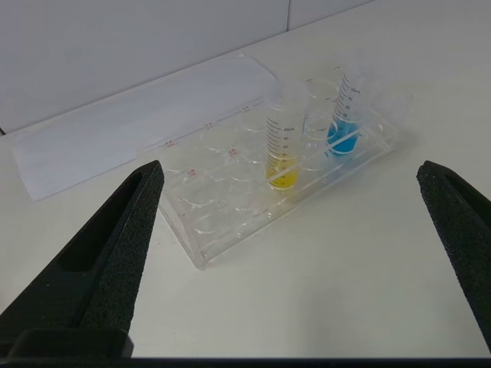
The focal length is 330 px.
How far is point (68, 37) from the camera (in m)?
0.338
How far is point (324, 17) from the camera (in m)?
0.544
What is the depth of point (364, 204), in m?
0.324
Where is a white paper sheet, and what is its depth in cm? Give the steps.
Pixel: (93, 138)
Endpoints: (19, 170), (261, 66)
Span in the image = sqrt((261 - 19)^2 + (170 - 66)^2) = 263 px
Real span: about 30.6 cm
Distance = focal length * real span / span in the image = 330 * 30.6 / 263 = 38.4 cm
